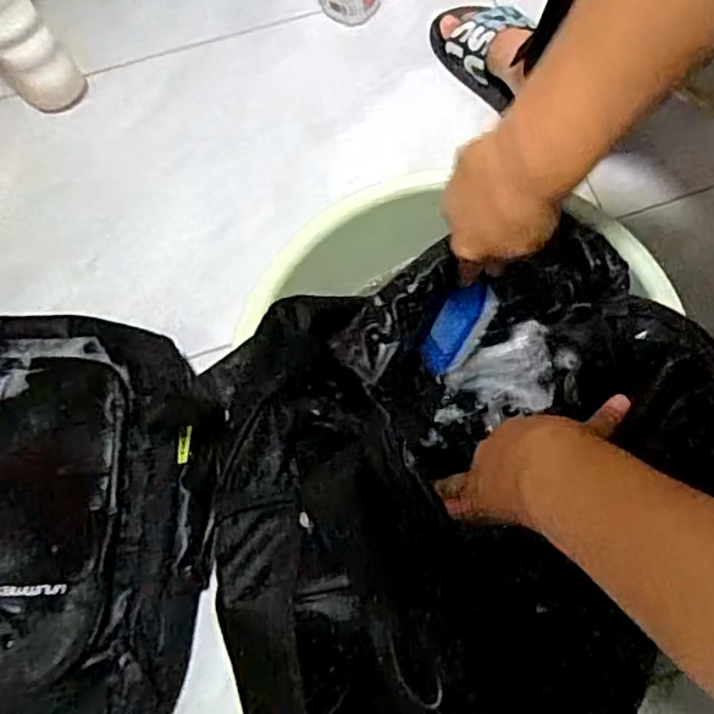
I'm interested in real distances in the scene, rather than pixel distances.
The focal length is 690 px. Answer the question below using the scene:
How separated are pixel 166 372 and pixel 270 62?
448mm

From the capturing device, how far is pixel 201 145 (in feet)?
2.761

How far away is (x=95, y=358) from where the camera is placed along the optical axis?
2.195ft

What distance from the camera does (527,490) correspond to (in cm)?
37.4

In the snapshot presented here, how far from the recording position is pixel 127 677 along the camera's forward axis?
59.4cm

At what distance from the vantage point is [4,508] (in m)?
0.635

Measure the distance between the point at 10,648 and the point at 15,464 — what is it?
0.146m

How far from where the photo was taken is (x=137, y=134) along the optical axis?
2.821 ft

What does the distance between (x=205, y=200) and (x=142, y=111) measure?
0.517 ft

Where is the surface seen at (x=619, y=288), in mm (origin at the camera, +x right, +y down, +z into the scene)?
(193, -51, 481)

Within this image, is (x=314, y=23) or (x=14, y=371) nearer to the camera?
(x=14, y=371)

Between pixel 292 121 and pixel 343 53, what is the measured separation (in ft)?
0.391

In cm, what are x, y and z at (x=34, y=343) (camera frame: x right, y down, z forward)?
(-29.3, -1.7, 69.2)

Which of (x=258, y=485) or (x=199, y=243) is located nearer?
(x=258, y=485)

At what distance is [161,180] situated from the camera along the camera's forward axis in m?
0.834

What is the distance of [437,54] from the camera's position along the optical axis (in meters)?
0.823

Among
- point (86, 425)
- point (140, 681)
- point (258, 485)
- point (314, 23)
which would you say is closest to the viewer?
point (258, 485)

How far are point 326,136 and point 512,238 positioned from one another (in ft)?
1.525

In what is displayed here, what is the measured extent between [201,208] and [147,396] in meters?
0.259

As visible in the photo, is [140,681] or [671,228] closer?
[140,681]

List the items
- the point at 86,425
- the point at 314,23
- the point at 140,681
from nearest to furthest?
the point at 140,681 → the point at 86,425 → the point at 314,23

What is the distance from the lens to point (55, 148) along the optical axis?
0.864 metres

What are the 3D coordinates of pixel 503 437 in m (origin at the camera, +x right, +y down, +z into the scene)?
(0.097, 0.051, 0.448)
